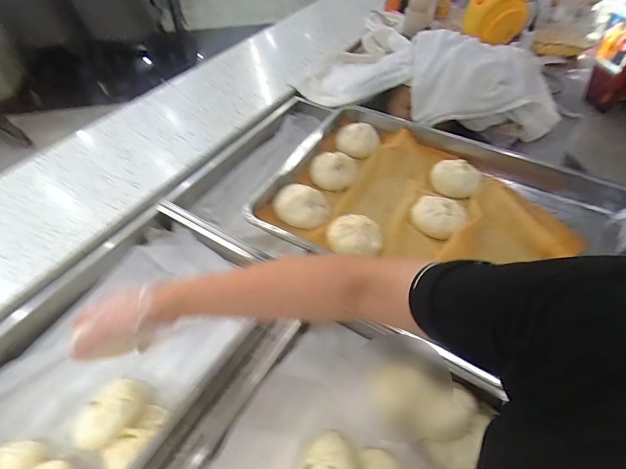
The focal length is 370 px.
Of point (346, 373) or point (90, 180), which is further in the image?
point (90, 180)

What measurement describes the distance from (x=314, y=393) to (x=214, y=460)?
151 millimetres

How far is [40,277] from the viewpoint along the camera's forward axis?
0.620 metres

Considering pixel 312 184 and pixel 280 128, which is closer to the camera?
pixel 312 184

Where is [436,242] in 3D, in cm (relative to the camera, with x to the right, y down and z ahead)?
(20.6, 1.3, 62.2)

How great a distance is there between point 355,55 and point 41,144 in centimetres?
215.2

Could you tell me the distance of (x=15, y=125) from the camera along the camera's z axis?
2254 millimetres

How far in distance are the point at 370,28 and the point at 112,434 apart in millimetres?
1210

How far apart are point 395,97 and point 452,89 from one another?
0.416 feet

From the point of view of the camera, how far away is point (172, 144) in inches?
33.68

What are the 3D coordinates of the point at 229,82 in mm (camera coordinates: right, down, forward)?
(-231, -419, 1026)

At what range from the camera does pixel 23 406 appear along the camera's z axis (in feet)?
1.755

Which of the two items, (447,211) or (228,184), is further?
(228,184)

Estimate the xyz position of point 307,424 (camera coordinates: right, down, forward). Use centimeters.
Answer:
(-0.8, 25.9, 50.7)

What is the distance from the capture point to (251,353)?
1.850 ft

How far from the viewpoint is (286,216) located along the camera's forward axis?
634 millimetres

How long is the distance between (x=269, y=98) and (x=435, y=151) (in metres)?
0.495

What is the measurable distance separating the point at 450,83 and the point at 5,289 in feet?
3.060

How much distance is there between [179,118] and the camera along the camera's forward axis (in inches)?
36.23

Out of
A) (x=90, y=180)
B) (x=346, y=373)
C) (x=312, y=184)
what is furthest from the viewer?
(x=90, y=180)

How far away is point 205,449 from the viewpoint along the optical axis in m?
0.477

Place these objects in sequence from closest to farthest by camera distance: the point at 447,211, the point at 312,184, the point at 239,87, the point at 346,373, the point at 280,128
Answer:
the point at 346,373
the point at 447,211
the point at 312,184
the point at 280,128
the point at 239,87

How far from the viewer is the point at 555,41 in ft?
3.972
